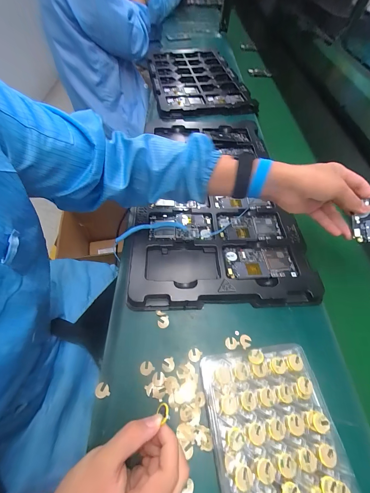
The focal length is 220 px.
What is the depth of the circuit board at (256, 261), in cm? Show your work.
Opposite edges: (224, 264), (294, 264)
Physical span ≈ 12.7 cm
Span in the image = 294 - 224 = 70 px
Distance = focal length × physical span / span in the image = 220 × 12.7 / 70 = 39.9 cm
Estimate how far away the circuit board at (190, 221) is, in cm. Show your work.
Opposite edges: (150, 223), (212, 224)
Physical span ≈ 12.7 cm
Span in the image = √((212 - 150)² + (224 - 223)²) = 62 px
Distance = focal length × physical span / span in the image = 220 × 12.7 / 62 = 45.1 cm
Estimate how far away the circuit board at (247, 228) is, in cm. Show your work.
Opposite edges: (218, 226), (281, 226)
Physical span ≈ 12.9 cm
Span in the image = 281 - 218 = 63 px
Distance = focal length × physical span / span in the image = 220 × 12.9 / 63 = 45.0 cm
